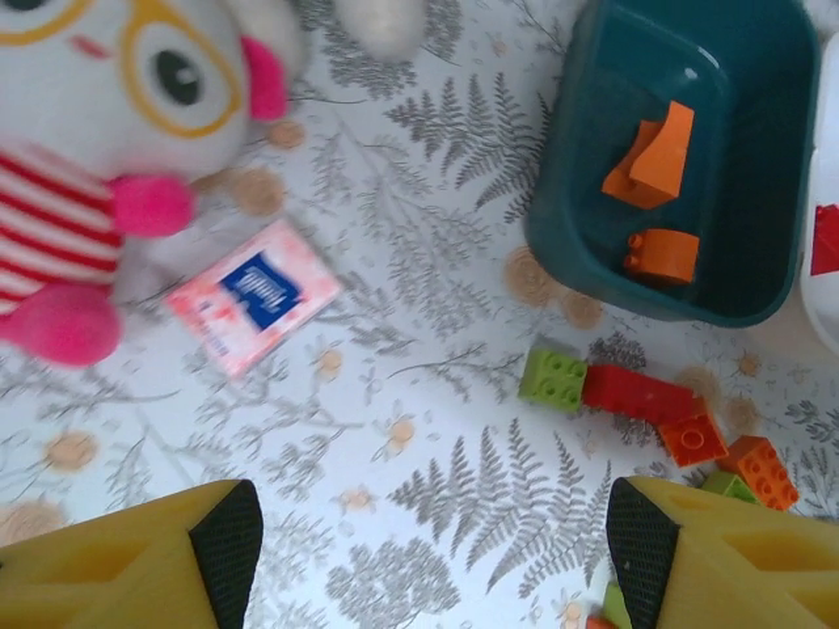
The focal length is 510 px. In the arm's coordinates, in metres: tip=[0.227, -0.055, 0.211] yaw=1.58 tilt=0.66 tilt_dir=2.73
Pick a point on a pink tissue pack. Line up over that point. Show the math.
Pink tissue pack: pixel (256, 294)
Where the gripper would land: (323, 427)
Offset right in the picture ≈ -0.037 m
Offset up in the picture ≈ 0.068 m
Picture right, in the arm's axes = (cos(yaw), sin(yaw)) = (cos(1.58), sin(1.58)) = (-0.009, 1.000)
Picture up, in the arm's axes = (-sin(yaw), cos(yaw)) = (-1.000, -0.009)
Move = offset right * picture right + offset up * picture up = -0.037 * (-0.009, 1.000) + 0.068 * (-1.000, -0.009) = (-0.068, -0.038) m
Goal = tip + move = (0.227, -0.055) + (-0.068, -0.038) = (0.159, -0.093) m
Distance to move = sqrt((-0.068)^2 + (-0.038)^2) = 0.078 m
Lined up to begin with (within 0.02 m)? 0.078 >= 0.02, so no
